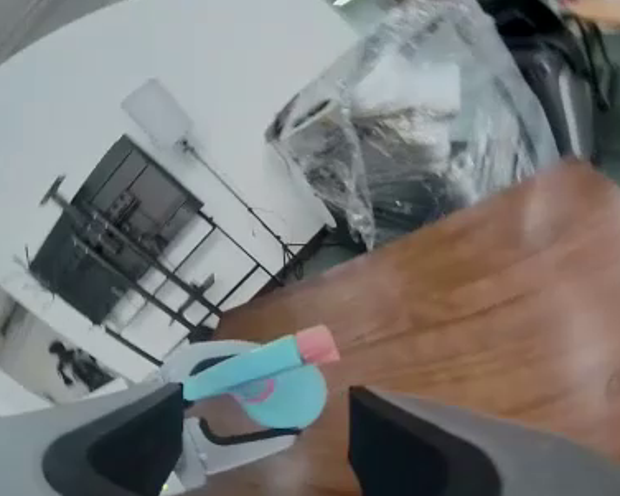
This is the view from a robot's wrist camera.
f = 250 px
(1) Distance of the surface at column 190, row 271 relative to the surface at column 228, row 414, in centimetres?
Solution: 131 cm
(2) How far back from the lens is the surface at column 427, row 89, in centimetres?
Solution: 45 cm
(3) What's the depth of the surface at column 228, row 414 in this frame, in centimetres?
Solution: 43 cm
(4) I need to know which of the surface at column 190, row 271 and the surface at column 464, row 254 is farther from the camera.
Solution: the surface at column 190, row 271
